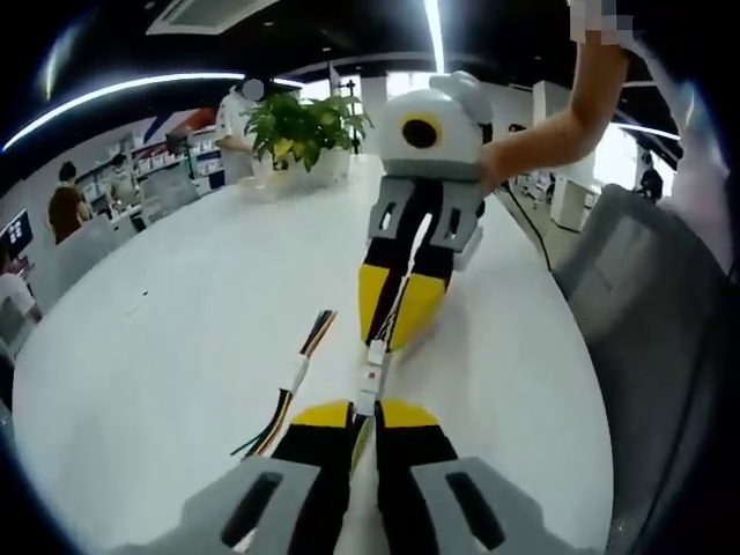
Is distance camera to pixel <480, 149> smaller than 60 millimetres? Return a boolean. false
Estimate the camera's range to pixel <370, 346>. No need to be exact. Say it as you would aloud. one hundred forty-two millimetres
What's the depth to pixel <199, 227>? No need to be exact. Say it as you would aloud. five hundred eleven millimetres
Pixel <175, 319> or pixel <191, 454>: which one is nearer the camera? pixel <191, 454>
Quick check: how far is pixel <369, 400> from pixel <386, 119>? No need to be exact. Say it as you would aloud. one hundred seventy-six millimetres
